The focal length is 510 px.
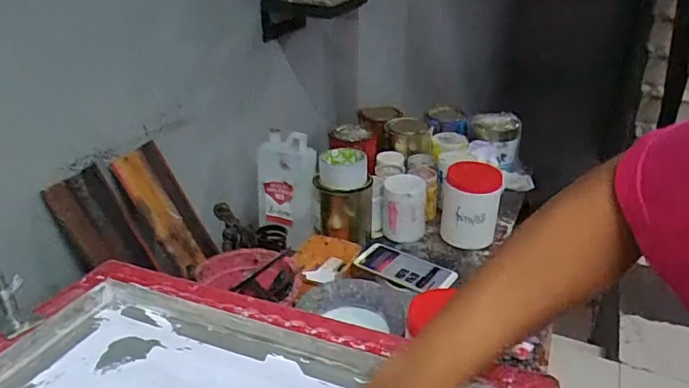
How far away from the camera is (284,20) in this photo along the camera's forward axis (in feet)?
3.299

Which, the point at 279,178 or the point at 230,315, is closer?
the point at 230,315

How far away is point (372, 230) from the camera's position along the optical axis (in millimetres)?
1019

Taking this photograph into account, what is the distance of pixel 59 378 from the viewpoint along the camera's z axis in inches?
18.98

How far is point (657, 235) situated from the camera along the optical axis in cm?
31.6

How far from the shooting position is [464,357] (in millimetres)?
353

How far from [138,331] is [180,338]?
0.052 metres

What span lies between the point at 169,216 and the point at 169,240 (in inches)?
1.44

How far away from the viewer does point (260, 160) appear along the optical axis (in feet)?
3.054

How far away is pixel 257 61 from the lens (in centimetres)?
108.1

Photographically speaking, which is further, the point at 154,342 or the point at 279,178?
the point at 279,178

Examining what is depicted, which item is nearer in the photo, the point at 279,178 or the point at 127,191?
the point at 127,191

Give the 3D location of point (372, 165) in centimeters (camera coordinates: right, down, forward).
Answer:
(6.1, -6.3, 111.0)

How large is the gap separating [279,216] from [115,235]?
336 mm

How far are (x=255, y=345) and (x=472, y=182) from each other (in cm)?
56.3

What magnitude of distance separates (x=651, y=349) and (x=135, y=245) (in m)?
1.775

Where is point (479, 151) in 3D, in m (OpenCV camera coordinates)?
(0.304, -0.095, 1.156)

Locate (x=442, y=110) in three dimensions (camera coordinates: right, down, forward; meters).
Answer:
(0.238, -0.204, 1.248)

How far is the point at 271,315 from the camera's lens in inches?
19.96

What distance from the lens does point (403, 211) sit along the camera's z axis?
3.254 ft

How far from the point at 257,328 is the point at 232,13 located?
66.4 centimetres

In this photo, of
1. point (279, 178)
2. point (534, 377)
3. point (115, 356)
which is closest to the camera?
point (534, 377)

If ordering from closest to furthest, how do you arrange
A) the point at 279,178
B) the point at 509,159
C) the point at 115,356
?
the point at 115,356, the point at 279,178, the point at 509,159
